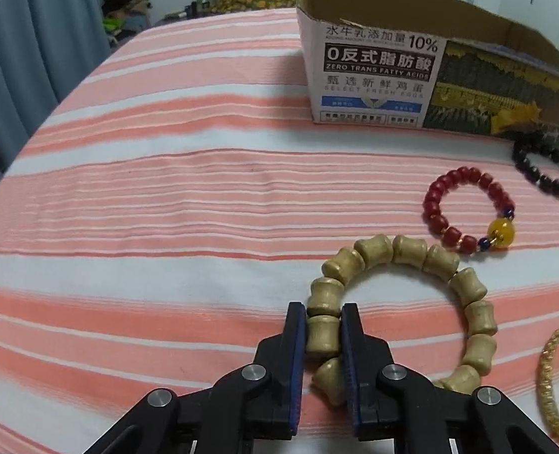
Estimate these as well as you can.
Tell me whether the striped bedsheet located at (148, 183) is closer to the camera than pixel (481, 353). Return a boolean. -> false
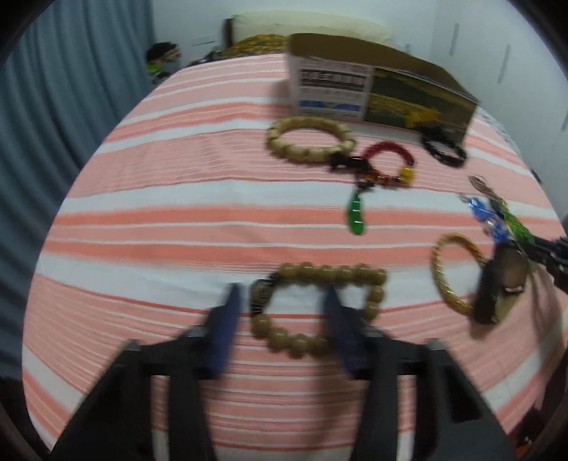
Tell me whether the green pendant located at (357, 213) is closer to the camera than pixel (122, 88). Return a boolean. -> true
